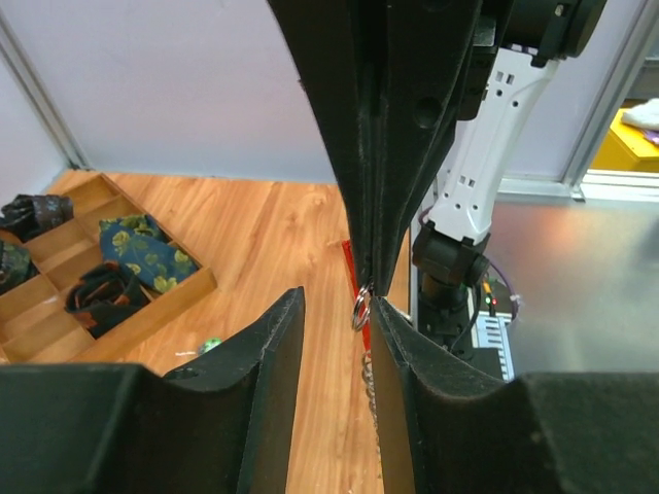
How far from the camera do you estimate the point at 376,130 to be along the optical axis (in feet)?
0.41

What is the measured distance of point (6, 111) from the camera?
720mm

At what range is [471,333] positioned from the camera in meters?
0.54

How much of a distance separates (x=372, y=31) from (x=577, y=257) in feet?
2.13

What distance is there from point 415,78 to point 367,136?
0.081 feet

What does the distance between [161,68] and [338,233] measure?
16.96 inches

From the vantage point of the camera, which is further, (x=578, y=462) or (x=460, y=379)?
(x=460, y=379)

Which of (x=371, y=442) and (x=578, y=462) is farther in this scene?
(x=371, y=442)

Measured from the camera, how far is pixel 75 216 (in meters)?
0.67

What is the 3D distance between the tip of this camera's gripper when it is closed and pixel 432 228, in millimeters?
350

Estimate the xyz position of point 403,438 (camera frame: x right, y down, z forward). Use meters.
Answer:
(0.011, 0.032, 0.068)

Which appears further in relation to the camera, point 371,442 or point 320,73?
point 371,442

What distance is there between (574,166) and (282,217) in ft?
1.76

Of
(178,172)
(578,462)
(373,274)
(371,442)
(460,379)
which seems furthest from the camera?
(178,172)

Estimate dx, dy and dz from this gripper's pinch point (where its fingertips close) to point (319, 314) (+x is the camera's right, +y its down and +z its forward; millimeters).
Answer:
(-22, 72, 424)

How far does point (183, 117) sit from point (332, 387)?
58.4cm

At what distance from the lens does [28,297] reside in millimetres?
574

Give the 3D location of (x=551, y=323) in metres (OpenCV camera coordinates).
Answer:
(0.298, 0.101, 0.552)

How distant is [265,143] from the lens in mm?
793

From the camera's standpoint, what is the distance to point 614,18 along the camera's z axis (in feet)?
1.85

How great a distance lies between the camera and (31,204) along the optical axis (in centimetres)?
62.8

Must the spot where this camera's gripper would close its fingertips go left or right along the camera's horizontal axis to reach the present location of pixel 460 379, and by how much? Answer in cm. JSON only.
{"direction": "right", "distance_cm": 2.3}

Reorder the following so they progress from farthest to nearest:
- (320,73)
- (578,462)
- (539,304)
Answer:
(539,304) > (320,73) > (578,462)

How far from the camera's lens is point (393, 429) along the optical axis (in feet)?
0.26

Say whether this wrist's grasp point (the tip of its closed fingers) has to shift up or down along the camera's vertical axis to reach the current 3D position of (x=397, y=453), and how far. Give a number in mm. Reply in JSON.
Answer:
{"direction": "down", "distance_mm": 19}

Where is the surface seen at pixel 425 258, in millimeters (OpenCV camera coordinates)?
(107, 10, 482)

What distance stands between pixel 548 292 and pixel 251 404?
616mm
